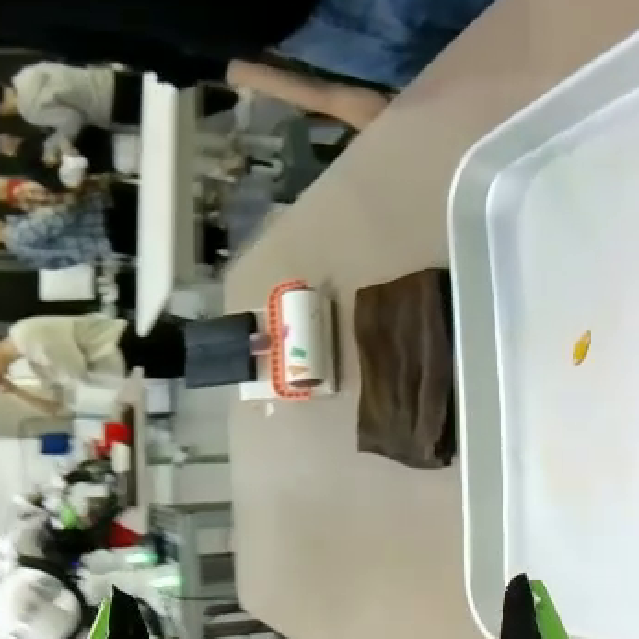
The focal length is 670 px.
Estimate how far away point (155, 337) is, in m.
2.155
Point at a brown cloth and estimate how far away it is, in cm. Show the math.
Pixel: (404, 313)
Opposite edges: (401, 277), (407, 465)
Size in pixels = sqrt((407 - 401)**2 + (465 - 277)**2) = 188 px
Physical size ~ 16.8 cm
Depth = focal length * physical size / size in pixels = 670 * 16.8 / 188 = 59.9 cm
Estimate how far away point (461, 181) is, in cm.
47.7
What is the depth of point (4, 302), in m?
5.378
